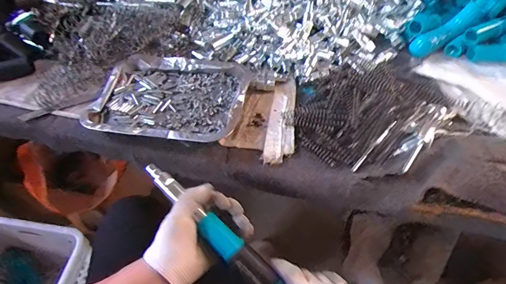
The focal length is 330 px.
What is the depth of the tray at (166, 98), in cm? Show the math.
Edges: (88, 106), (238, 122)
Real size ≈ 25.5 cm
Apparent size = √((238 - 88)² + (122 - 106)²) = 151 px
Distance = focal length · real size / apparent size = 330 · 25.5 / 151 = 55.7 cm
